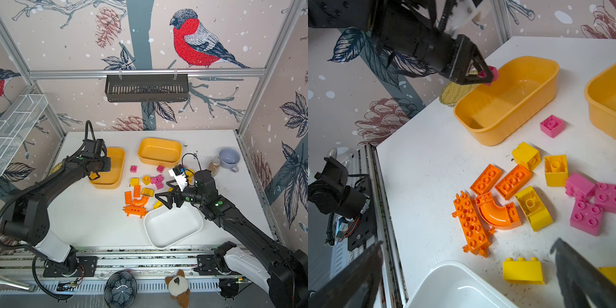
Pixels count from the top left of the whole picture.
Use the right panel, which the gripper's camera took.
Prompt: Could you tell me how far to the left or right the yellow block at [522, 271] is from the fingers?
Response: Right 0.067 meters.

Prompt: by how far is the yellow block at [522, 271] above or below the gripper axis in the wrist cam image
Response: Down 0.133 meters.

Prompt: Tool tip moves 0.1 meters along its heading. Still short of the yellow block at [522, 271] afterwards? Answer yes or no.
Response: No.

